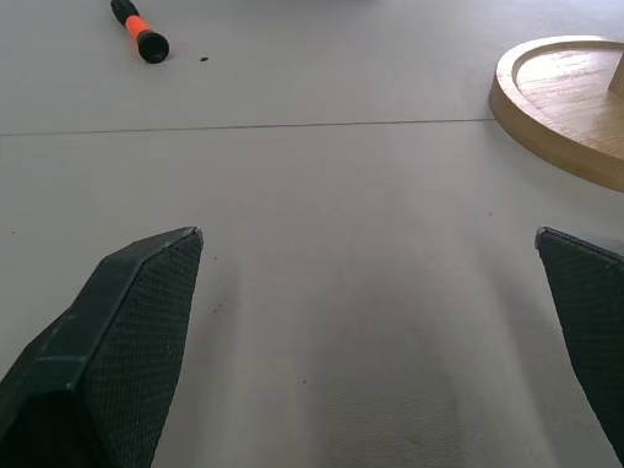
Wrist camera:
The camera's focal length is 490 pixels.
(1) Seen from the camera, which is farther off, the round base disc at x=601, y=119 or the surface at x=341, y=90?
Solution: The surface at x=341, y=90 lies farther out.
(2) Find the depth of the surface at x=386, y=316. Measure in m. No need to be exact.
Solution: Looks like 0.13 metres.
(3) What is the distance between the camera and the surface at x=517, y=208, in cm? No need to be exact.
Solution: The surface at x=517, y=208 sits about 16 centimetres away.
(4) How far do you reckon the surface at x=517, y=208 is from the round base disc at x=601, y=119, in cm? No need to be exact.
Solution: Approximately 7 centimetres.
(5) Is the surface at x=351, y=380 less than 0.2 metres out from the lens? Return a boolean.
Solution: true
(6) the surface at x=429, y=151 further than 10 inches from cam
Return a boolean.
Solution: false
